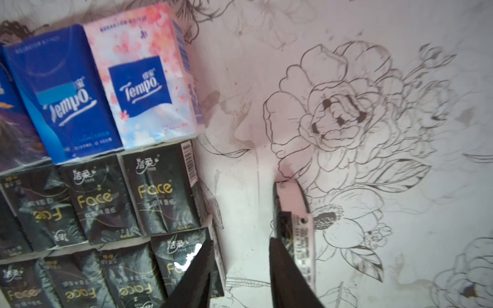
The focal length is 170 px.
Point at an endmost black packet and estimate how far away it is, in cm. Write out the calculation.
Pixel: (129, 266)
Edge pixels: (108, 286), (158, 269)
Size in pixels = sqrt((158 - 108)**2 + (286 - 269)**2) = 53 px
Real size ~ 4.5 cm
Depth = focal length * real size / size in pixels = 170 * 4.5 / 53 = 14.4 cm
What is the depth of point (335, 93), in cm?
13.1
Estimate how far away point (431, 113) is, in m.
0.13
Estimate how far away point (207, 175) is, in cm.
14.6
